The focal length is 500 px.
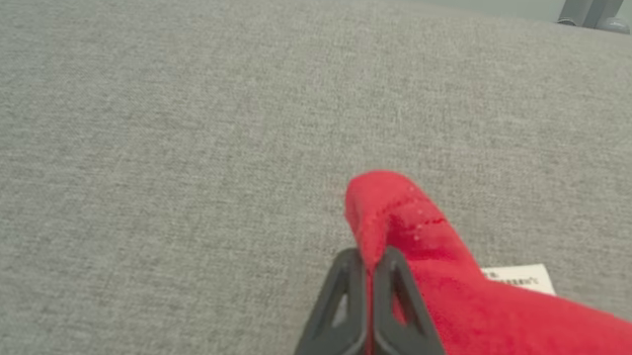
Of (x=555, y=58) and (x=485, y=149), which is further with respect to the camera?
(x=555, y=58)

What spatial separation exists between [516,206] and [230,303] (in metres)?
0.091

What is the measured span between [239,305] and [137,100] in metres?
0.096

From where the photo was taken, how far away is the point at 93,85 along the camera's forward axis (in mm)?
191

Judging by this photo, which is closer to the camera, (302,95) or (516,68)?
(302,95)

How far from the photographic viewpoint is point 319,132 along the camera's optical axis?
0.567ft

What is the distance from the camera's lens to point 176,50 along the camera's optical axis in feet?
0.693

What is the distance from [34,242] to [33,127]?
0.052 metres

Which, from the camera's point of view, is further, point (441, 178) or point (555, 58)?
point (555, 58)

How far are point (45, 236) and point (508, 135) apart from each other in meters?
0.152

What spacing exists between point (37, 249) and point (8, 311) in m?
0.019

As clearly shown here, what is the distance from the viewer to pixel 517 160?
0.165m

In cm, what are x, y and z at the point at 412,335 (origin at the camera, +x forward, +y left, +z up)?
(7.8, -1.6, -2.6)

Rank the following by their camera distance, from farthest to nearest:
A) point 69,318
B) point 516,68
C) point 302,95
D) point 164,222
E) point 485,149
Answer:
point 516,68 → point 302,95 → point 485,149 → point 164,222 → point 69,318

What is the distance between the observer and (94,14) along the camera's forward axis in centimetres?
23.4

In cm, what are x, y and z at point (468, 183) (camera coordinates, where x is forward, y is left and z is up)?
(15.6, -5.0, -0.1)

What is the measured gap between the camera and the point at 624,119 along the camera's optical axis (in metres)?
0.186

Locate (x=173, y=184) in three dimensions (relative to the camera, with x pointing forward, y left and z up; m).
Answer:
(0.154, 0.042, -0.002)

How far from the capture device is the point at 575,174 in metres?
0.161

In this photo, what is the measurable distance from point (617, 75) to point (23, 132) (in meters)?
0.237

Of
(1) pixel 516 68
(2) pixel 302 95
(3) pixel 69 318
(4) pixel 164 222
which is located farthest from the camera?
(1) pixel 516 68

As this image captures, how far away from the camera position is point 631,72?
0.712 feet

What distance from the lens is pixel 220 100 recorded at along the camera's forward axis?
186 mm
